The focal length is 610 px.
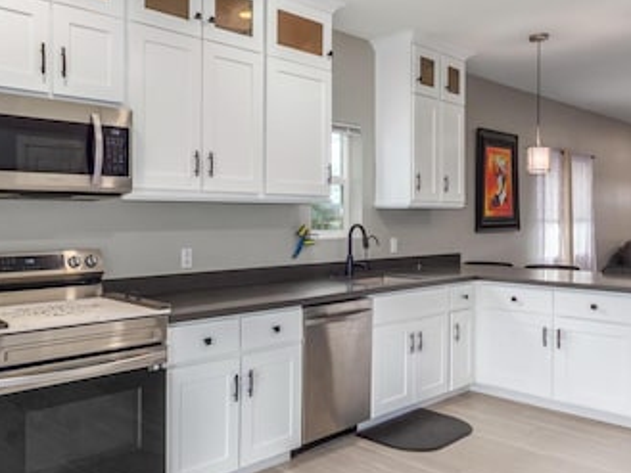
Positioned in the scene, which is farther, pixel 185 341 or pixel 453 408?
pixel 453 408

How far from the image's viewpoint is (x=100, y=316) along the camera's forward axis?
2302mm

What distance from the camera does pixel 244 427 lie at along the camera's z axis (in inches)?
118

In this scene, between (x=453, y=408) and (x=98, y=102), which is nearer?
(x=98, y=102)

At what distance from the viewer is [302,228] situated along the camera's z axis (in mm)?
4185

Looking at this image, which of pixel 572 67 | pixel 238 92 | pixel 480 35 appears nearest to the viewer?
pixel 238 92

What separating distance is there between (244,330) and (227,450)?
575 mm

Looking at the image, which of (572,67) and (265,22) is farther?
(572,67)

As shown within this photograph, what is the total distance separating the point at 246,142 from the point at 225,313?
1.04m

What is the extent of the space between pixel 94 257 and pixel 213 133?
91cm

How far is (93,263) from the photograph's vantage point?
2850 millimetres

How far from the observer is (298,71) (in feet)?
12.1

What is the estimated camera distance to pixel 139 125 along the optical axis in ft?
9.24

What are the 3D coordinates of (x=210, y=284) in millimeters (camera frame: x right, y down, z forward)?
(-628, 281, 3538)

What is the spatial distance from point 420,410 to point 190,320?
2195mm

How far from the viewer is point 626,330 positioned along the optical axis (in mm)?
4191

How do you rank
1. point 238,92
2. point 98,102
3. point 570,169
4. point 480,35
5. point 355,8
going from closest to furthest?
point 98,102, point 238,92, point 355,8, point 480,35, point 570,169

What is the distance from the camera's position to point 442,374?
4471 millimetres

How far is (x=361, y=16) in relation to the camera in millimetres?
4236

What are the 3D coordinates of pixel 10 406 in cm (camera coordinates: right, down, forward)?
(-106, 60, 200)

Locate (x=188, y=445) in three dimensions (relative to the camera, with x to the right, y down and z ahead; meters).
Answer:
(-0.58, 0.95, 2.73)

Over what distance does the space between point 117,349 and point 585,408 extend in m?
3.29

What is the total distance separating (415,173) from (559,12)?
140 cm
